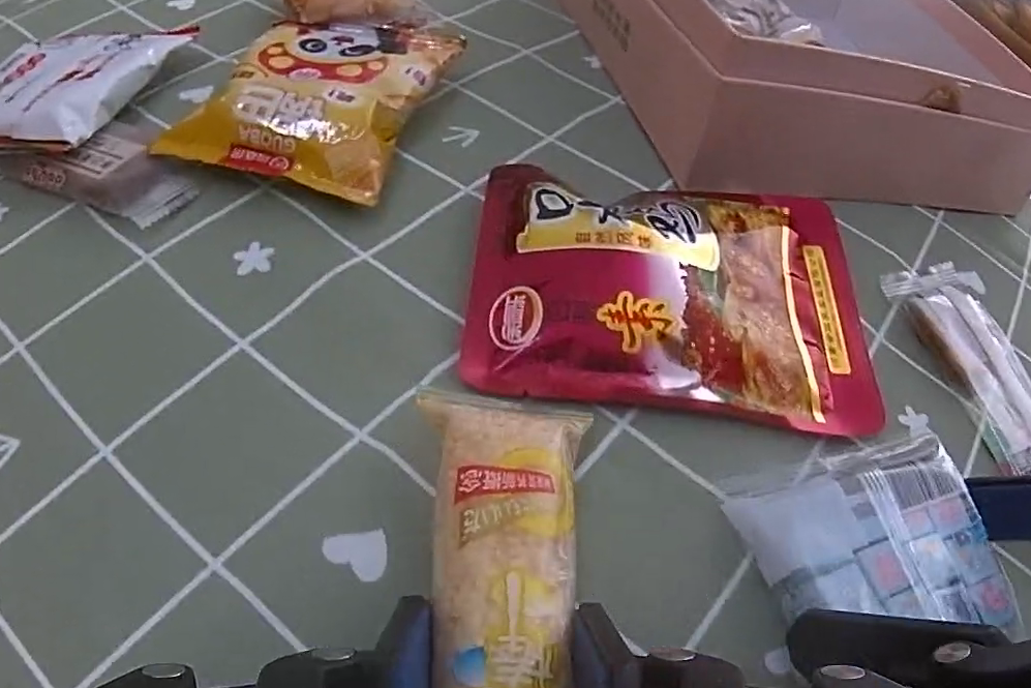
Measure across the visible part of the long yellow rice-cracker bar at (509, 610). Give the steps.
True size ≈ 2.5 cm
Endpoints: (433, 609), (571, 612)
Apparent size = sqrt((571 - 433)^2 + (612 - 609)^2) = 138 px
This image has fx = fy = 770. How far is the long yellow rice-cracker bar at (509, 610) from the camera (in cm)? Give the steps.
Distance from the camera = focal length * true size / apparent size = 770 * 2.5 / 138 = 13.9 cm
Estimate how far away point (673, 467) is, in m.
0.203
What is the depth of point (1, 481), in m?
0.177
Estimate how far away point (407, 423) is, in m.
0.202
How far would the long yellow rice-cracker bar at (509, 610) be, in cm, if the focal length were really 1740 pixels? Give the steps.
Distance from the camera = focal length * true size / apparent size = 1740 * 2.5 / 138 = 31.5 cm
